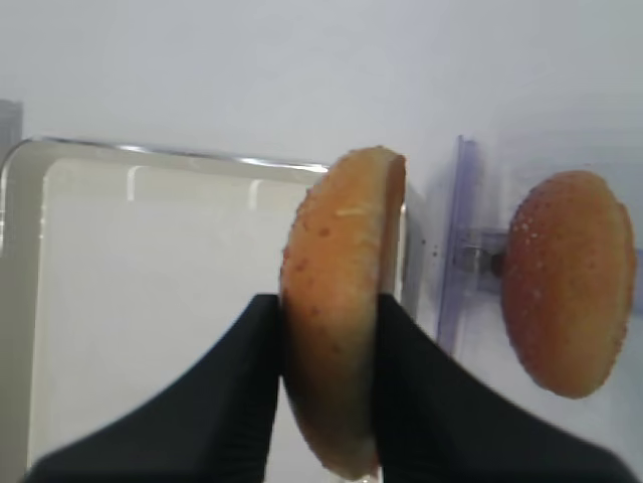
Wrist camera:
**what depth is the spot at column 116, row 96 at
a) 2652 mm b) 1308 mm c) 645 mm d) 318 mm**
d)

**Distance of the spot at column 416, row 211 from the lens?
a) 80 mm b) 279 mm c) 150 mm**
b)

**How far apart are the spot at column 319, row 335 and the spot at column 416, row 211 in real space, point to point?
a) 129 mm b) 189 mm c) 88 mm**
b)

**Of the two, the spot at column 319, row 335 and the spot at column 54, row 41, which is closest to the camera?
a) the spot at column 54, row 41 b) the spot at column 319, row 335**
b)

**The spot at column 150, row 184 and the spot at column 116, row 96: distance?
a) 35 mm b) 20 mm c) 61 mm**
c)

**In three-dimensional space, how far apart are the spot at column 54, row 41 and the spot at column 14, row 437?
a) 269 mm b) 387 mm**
a)

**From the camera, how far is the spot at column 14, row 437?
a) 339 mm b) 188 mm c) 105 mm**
a)

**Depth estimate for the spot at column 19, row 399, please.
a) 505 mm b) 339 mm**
b)

